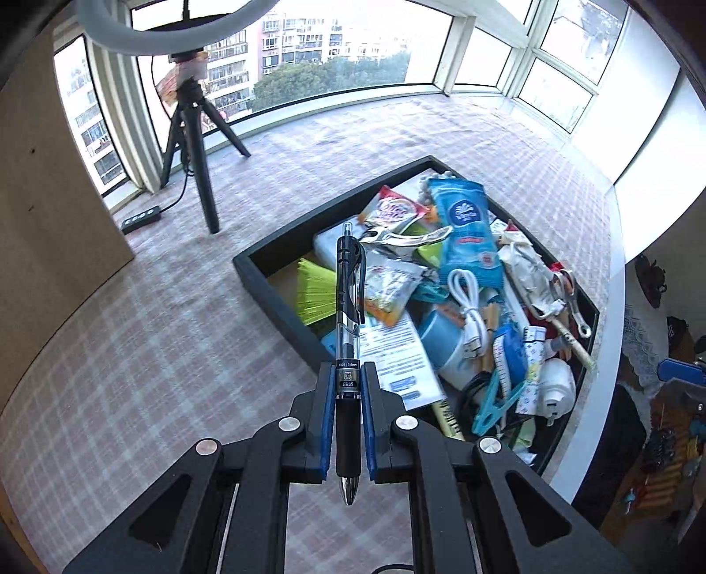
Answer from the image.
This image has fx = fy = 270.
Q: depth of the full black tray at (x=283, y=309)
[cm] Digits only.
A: 21.1
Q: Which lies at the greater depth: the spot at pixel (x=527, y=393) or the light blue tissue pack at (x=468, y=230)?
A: light blue tissue pack at (x=468, y=230)
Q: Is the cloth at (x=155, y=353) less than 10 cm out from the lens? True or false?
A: false
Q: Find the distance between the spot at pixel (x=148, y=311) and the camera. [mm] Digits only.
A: 239
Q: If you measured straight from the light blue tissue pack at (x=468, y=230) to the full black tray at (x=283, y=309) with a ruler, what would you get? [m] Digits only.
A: 0.182
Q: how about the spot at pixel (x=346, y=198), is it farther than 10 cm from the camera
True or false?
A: true
